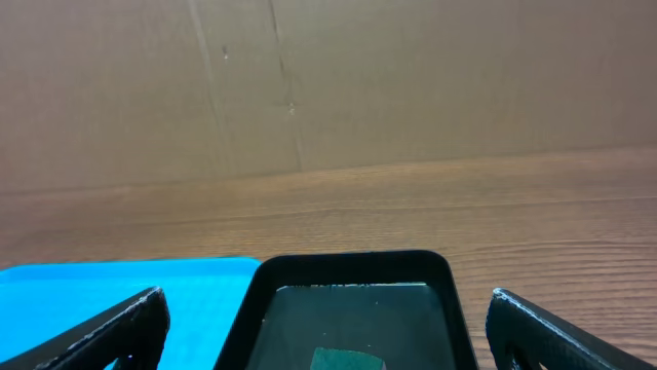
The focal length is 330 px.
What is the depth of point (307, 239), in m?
0.448
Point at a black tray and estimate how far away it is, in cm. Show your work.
Pixel: (363, 302)
Edges: (345, 254), (345, 348)
Apparent span = 348 − 254 = 94 px
True span ≈ 8.9 cm
Depth = focal length × true span / apparent span = 330 × 8.9 / 94 = 31.2 cm
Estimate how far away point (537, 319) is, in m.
0.073
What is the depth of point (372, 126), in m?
0.605
